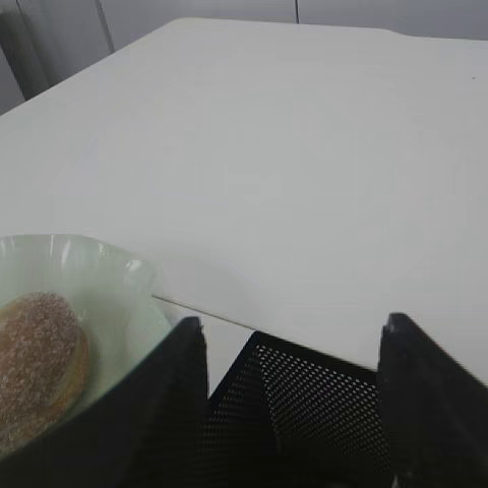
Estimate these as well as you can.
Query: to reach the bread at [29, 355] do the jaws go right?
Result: No.
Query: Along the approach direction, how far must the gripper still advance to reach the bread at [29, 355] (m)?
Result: 0.123 m.
